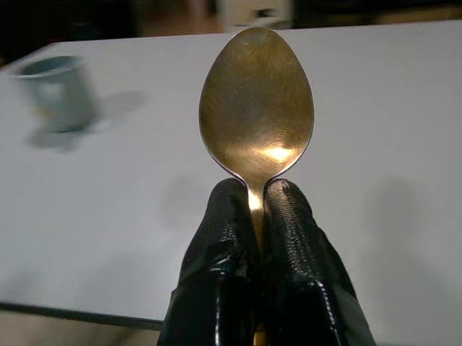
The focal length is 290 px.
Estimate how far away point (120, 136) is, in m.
0.363
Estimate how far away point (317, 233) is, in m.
0.070
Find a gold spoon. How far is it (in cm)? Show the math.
Position in the image: (256, 116)
Edge pixels: (211, 155), (312, 96)
Span in pixels = sqrt((312 - 211)^2 + (155 - 96)^2) = 117 px
True span ≈ 4.6 cm
Depth = focal length * true span / span in pixels = 290 * 4.6 / 117 = 11.4 cm
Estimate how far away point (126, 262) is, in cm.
21.6
